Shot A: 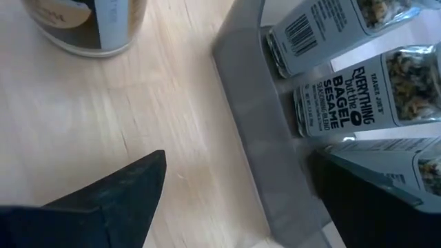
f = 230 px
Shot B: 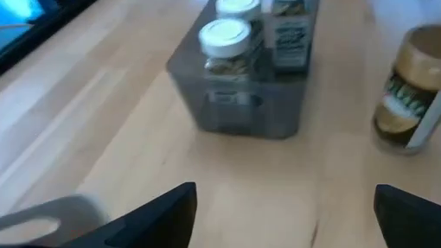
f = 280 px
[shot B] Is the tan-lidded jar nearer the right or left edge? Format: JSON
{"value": "right"}
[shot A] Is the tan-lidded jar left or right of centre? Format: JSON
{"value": "left"}
